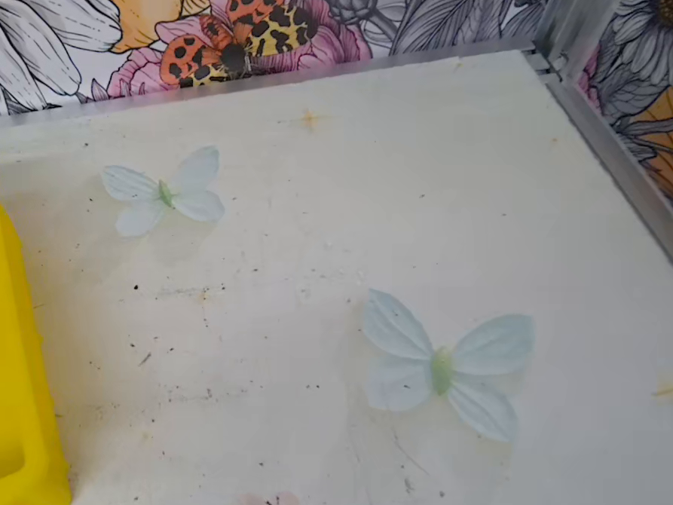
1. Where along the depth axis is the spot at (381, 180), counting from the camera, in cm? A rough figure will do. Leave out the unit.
44
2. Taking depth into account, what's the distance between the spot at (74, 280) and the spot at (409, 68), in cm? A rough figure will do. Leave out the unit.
36
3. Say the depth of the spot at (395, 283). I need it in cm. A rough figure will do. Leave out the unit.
38
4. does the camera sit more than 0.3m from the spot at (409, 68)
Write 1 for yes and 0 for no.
1
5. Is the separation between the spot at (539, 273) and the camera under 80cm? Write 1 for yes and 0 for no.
1
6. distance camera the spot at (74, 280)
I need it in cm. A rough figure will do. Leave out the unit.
34
